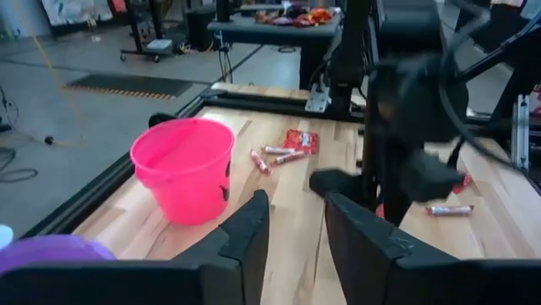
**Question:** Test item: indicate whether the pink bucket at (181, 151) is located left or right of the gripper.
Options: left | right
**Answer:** left

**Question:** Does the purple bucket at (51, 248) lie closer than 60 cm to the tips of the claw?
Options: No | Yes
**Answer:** Yes

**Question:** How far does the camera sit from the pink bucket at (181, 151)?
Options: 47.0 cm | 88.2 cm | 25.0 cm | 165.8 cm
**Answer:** 47.0 cm

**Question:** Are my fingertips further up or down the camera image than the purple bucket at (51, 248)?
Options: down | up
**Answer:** up

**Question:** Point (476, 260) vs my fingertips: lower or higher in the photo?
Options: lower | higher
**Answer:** lower

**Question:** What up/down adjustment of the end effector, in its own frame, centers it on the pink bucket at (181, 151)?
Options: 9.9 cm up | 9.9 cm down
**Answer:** 9.9 cm down

